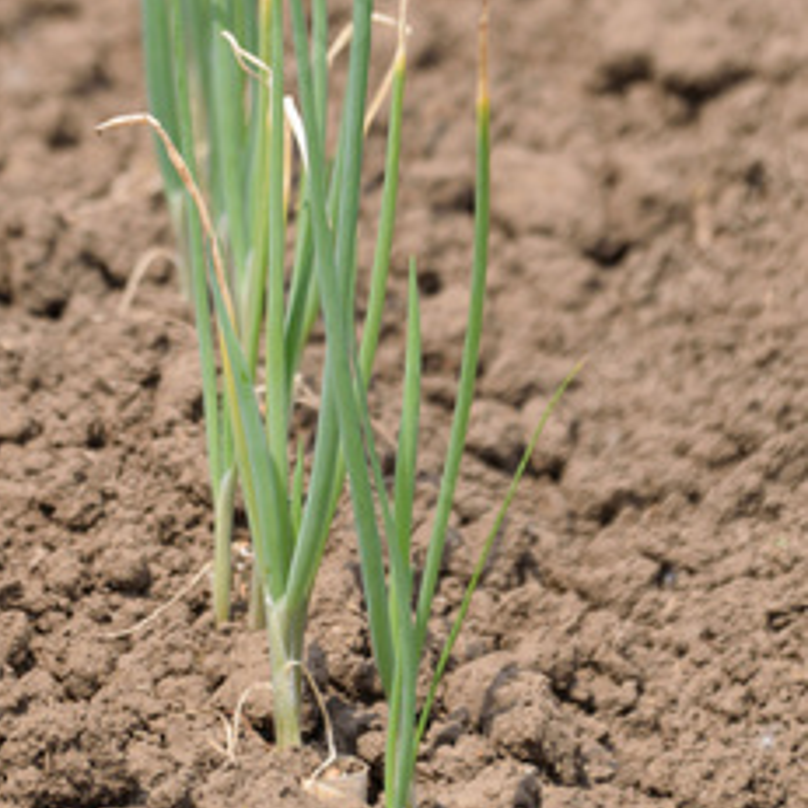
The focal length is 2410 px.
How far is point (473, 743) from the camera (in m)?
0.728
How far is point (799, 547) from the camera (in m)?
0.790
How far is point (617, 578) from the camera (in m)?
0.794
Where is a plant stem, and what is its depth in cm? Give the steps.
Location: (225, 547)
Endpoints: (222, 624), (229, 470)
Apparent size = sqrt((229 - 222)^2 + (624 - 470)^2) = 154 px
True size: about 4.8 cm
Distance from the camera = focal length * true size / apparent size = 2410 * 4.8 / 154 = 75.1 cm
